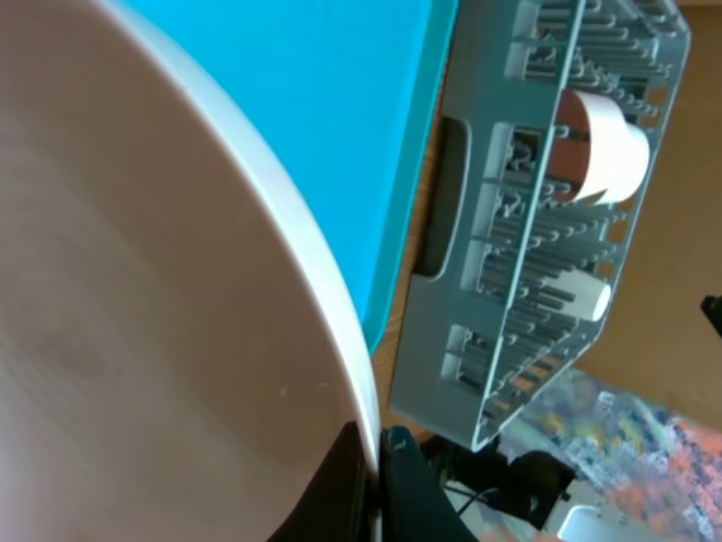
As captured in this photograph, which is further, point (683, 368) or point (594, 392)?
point (594, 392)

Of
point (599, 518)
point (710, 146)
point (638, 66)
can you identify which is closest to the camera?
point (599, 518)

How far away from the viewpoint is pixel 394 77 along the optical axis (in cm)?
37.4

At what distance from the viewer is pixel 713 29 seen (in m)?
0.904

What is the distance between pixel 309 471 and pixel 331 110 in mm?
274

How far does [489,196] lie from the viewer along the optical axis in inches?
17.01

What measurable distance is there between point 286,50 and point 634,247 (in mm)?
951

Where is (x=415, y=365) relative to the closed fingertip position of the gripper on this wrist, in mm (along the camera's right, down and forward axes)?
(55, 63, 407)

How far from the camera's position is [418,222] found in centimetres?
47.0

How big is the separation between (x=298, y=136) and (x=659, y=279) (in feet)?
3.085

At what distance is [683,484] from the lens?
0.996 meters

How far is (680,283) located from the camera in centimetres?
96.0

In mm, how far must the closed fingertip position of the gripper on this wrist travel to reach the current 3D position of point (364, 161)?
305

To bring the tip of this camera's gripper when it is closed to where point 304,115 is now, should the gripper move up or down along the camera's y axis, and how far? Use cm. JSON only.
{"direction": "up", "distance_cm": 13.5}

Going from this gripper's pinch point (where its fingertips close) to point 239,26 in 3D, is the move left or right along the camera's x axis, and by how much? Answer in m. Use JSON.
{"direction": "left", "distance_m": 0.067}

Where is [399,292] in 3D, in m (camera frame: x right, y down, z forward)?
(0.038, 0.021, 0.482)

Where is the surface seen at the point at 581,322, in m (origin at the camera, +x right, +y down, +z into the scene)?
(0.357, 0.084, 0.778)

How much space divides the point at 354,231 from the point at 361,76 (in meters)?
0.116

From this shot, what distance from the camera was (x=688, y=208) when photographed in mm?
946

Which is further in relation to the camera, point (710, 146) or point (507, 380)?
point (710, 146)

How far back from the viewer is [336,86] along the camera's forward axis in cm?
33.1

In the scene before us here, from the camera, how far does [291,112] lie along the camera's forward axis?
0.309 m

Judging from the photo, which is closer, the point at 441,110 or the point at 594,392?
the point at 441,110

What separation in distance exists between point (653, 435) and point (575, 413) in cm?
16.2

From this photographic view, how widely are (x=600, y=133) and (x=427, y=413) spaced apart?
32.3cm

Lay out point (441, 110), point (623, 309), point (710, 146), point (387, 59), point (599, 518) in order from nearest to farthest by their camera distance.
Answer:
point (387, 59) < point (441, 110) < point (599, 518) < point (710, 146) < point (623, 309)

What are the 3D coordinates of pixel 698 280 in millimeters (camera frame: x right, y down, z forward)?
(670, 19, 941)
